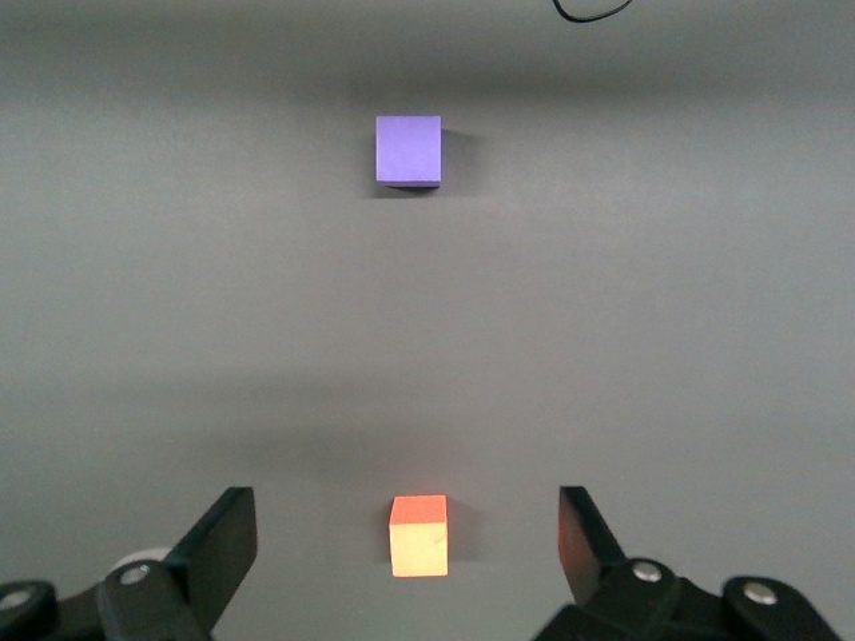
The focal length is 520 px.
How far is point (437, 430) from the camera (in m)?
0.59
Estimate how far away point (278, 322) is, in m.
0.57
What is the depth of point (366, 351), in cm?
57.7
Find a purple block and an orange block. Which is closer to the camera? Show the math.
Purple block: at (408, 139), depth ≈ 48.7 cm
Orange block: at (420, 517), depth ≈ 55.9 cm
Compare the depths: 48.7 < 55.9
Closer to the camera: purple block
